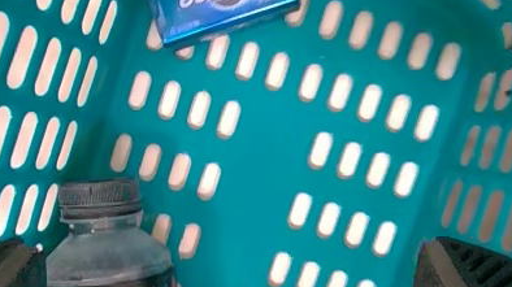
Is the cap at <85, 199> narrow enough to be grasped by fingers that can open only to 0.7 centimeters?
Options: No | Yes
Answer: No
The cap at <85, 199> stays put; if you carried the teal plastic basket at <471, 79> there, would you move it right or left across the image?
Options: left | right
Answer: left
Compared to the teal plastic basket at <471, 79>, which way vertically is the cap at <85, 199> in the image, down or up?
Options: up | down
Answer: down
